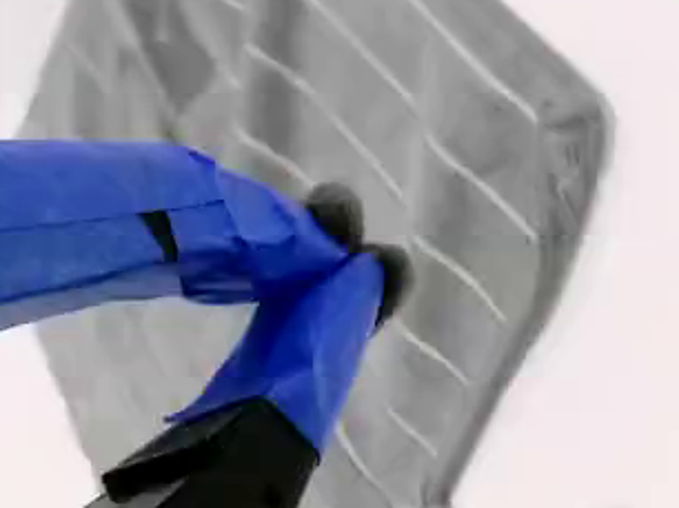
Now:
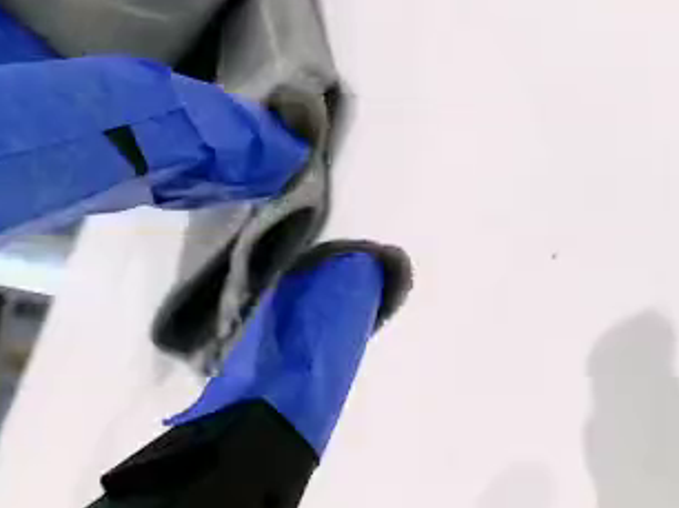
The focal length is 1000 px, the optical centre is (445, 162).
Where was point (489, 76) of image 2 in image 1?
out of view
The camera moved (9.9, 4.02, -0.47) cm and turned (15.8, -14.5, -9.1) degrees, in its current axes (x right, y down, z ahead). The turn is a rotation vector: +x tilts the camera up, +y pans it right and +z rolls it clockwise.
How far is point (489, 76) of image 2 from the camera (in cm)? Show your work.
Match in image 1: out of view, so can't triangulate
Depth by eye ≈ 23.6 cm
